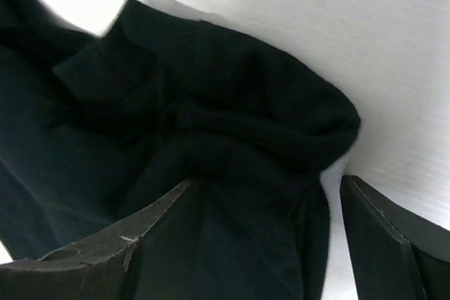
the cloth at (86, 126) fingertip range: 11 centimeters.
